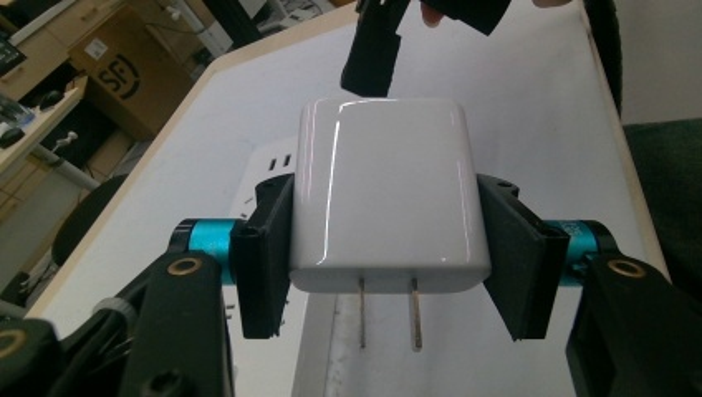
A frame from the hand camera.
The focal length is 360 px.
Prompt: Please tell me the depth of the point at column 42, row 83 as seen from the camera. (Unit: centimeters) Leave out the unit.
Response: 207.4

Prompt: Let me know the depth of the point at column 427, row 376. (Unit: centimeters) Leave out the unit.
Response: 17.3

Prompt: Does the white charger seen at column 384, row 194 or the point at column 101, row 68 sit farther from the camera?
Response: point at column 101, row 68

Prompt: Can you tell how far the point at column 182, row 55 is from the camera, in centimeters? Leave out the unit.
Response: 256.3

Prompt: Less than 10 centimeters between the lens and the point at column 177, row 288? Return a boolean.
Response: True

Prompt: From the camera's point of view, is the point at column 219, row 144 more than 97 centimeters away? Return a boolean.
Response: False

